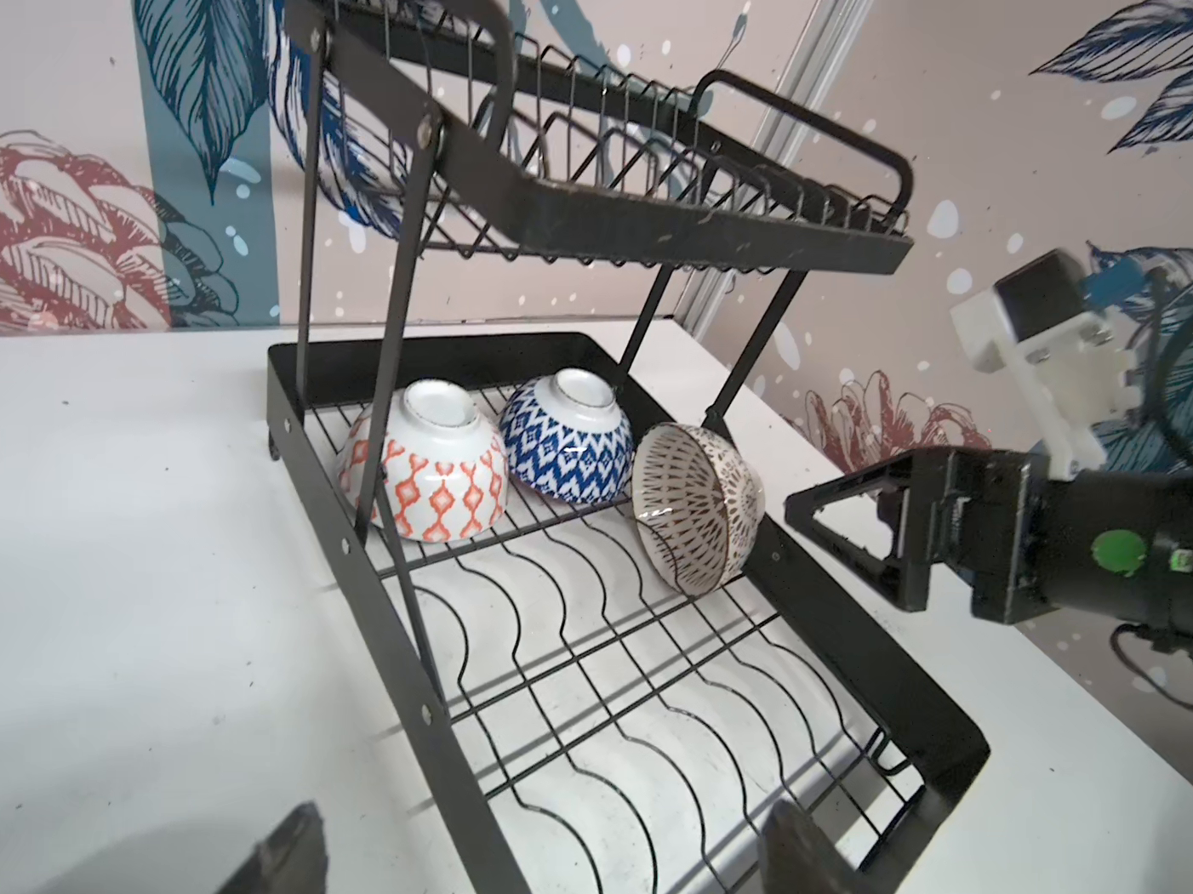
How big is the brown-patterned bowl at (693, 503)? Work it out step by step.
Physical span ≈ 10.8 cm
Opposite edges: (664, 580), (718, 434)
Apparent span = √((718 − 664)² + (580 − 434)²) = 156 px
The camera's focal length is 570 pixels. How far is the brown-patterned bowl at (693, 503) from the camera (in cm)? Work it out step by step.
Distance = focal length × physical span / apparent span = 570 × 10.8 / 156 = 39.5 cm
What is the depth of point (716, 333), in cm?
84.4
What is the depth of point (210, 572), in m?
0.325
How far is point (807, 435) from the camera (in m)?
0.754
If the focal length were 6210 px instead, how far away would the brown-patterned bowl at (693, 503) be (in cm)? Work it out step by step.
Distance = focal length × physical span / apparent span = 6210 × 10.8 / 156 = 429.9 cm
